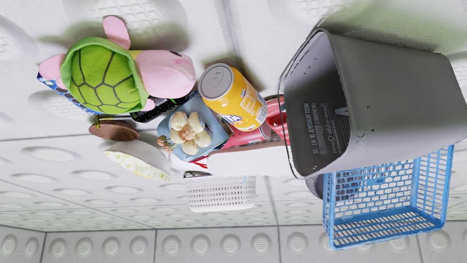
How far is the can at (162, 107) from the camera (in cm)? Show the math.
Opposite edges: (136, 121), (187, 95)
Physical span ≈ 11.0 cm
Span in the image = √((187 - 136)² + (121 - 95)²) = 57 px
Focal length ≈ 330 px
Distance from the camera = focal length × physical span / span in the image = 330 × 11.0 / 57 = 63.7 cm
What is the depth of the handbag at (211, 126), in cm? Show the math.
Opposite edges: (173, 109), (211, 151)
Physical span ≈ 11.5 cm
Span in the image = √((211 - 173)² + (151 - 109)²) = 57 px
Distance from the camera = focal length × physical span / span in the image = 330 × 11.5 / 57 = 66.6 cm
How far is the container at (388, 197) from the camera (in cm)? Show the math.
Opposite edges: (322, 215), (449, 186)
Physical span ≈ 33.8 cm
Span in the image = √((449 - 322)² + (215 - 186)²) = 130 px
Distance from the camera = focal length × physical span / span in the image = 330 × 33.8 / 130 = 85.8 cm
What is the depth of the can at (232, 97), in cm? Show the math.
Opposite edges: (205, 69), (260, 125)
Physical span ≈ 14.2 cm
Span in the image = √((260 - 205)² + (125 - 69)²) = 78 px
Distance from the camera = focal length × physical span / span in the image = 330 × 14.2 / 78 = 60.1 cm
